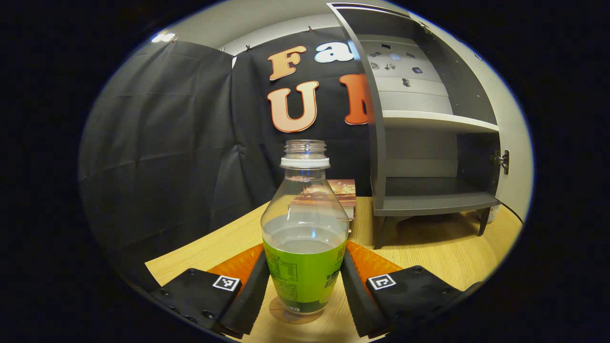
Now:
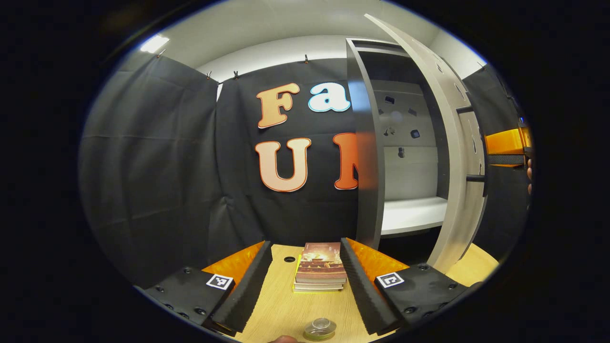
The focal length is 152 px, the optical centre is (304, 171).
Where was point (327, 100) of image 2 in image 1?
[331, 54]
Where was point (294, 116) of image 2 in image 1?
[302, 67]
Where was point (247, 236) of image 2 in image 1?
[256, 187]
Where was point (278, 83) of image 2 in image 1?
[286, 48]
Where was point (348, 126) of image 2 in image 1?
[352, 70]
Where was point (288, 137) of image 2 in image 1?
[297, 83]
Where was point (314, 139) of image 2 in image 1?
[322, 82]
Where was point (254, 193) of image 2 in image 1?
[266, 140]
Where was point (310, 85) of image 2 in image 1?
[315, 45]
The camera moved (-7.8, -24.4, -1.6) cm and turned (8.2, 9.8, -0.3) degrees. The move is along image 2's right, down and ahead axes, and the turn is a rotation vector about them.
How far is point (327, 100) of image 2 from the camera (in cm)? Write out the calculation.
In image 1: (331, 54)
Lens distortion: too large to triangulate
Depth by eye ≈ 75.8 cm
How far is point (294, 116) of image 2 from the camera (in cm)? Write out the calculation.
In image 1: (302, 67)
Lens distortion: too large to triangulate
Depth by eye ≈ 78.9 cm
